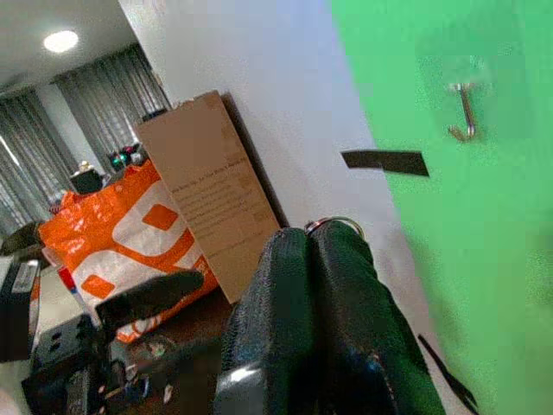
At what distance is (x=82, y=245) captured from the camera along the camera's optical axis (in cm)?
70.6

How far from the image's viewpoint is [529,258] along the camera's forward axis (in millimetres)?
157

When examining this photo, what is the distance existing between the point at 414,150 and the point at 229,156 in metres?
0.462

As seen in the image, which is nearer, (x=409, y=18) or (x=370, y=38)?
(x=409, y=18)

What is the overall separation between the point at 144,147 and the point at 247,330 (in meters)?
0.616

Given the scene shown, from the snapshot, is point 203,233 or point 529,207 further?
point 203,233

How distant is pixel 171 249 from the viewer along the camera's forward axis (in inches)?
28.65

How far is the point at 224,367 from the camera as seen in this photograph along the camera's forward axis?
0.061 metres

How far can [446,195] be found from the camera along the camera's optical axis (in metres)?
0.194

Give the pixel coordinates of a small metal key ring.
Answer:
(317, 225)

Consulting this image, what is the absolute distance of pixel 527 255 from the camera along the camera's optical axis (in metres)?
0.158

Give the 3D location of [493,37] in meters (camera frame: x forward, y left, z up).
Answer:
(0.129, -0.082, 0.064)

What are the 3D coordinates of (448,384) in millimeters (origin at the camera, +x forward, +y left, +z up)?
(312, -156, -160)

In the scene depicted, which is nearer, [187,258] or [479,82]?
[479,82]

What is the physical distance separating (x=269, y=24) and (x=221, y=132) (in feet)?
1.007

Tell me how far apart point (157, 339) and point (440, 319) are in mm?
611

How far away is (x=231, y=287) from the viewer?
0.694m

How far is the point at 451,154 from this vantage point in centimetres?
17.6
